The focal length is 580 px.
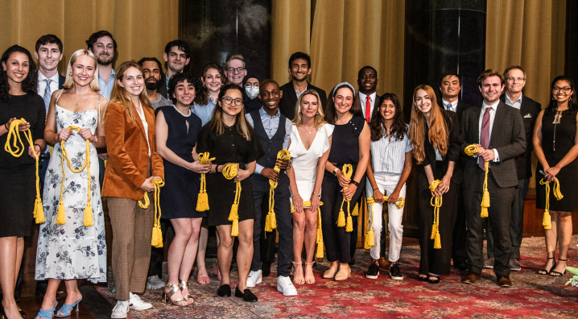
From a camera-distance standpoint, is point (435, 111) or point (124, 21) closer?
point (435, 111)

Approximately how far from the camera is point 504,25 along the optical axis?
29.3ft

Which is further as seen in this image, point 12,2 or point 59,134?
point 12,2

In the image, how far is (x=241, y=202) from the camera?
13.7ft

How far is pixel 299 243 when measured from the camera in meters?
4.64

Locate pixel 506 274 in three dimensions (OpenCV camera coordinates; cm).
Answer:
(177, 93, 478)

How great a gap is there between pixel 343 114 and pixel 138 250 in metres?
2.02

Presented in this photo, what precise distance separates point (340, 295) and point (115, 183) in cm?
187

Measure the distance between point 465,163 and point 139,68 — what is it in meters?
2.75

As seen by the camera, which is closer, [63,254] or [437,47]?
[63,254]

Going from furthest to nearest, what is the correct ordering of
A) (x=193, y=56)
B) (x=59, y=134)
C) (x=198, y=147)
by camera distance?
(x=193, y=56) → (x=198, y=147) → (x=59, y=134)

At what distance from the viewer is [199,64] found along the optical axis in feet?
19.1

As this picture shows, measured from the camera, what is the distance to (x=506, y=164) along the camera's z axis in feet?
15.6

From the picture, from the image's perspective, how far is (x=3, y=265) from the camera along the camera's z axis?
11.5 ft

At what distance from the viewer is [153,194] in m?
3.91

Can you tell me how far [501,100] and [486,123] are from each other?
97cm

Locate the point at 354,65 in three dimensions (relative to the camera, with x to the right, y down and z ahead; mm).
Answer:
(903, -1291, 8038)

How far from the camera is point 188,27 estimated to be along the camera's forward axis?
5905mm

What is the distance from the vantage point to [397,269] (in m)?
4.93

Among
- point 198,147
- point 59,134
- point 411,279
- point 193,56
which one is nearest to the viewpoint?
point 59,134

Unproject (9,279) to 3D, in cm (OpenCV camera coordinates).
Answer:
(-169, 72, 352)

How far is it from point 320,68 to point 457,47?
73.8 inches

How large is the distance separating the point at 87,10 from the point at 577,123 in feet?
16.4
